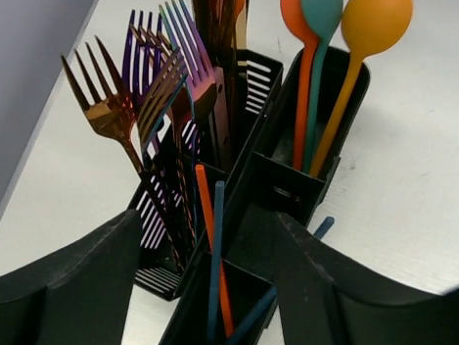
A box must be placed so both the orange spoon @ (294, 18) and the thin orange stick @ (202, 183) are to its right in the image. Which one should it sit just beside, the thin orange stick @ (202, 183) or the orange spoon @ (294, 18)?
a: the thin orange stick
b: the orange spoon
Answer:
a
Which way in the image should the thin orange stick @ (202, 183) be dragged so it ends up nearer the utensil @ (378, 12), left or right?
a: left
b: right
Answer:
b
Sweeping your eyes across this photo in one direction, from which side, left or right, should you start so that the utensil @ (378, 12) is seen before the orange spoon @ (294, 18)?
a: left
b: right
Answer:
b
